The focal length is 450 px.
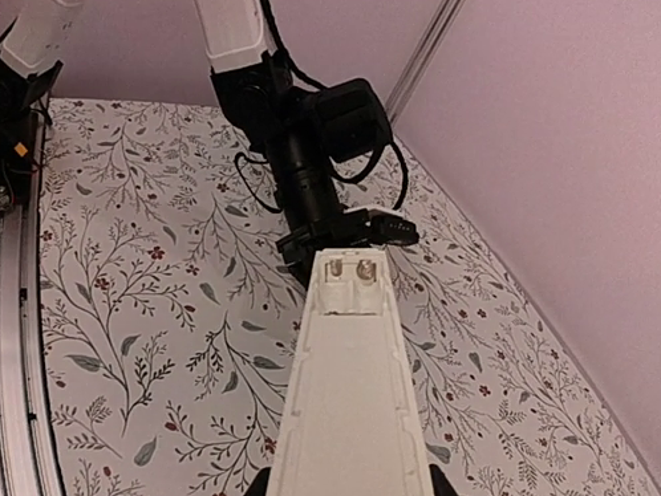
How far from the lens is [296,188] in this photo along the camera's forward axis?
0.43 metres

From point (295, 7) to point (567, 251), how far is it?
0.64m

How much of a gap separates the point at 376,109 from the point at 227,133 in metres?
0.39

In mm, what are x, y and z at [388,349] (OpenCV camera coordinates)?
(14, 25, 109)

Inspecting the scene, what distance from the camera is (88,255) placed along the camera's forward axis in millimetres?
438

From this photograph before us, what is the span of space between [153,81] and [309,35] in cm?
30.2

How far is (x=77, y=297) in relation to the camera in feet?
1.30

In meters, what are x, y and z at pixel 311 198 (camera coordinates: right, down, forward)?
(-0.018, -0.047, 0.424)

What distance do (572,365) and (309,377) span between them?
683 mm

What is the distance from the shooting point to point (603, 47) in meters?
0.60

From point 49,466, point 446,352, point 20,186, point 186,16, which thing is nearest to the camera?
point 49,466

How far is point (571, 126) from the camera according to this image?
0.67 m

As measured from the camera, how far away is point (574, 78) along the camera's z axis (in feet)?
2.14

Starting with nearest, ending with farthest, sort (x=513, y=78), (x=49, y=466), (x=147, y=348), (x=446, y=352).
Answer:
(x=49, y=466), (x=147, y=348), (x=446, y=352), (x=513, y=78)

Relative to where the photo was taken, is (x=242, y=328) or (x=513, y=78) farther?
(x=513, y=78)

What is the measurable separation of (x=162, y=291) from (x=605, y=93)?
703 mm

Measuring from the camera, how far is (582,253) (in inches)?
26.15

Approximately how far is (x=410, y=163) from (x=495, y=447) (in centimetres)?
60.2

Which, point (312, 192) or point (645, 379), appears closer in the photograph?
point (312, 192)

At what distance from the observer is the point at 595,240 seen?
64.3 cm

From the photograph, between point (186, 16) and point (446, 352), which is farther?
point (186, 16)

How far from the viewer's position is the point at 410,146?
984 mm

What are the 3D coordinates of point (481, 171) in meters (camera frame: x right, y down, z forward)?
(0.289, -0.147, 0.830)
